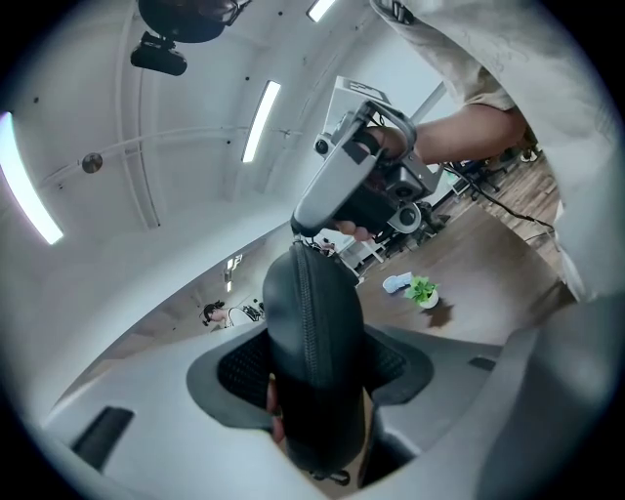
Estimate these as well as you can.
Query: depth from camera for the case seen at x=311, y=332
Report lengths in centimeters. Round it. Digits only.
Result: 7
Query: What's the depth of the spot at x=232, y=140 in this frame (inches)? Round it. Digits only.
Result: 77
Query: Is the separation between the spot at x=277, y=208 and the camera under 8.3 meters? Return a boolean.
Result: true
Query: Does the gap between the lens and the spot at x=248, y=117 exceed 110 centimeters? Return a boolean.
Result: true
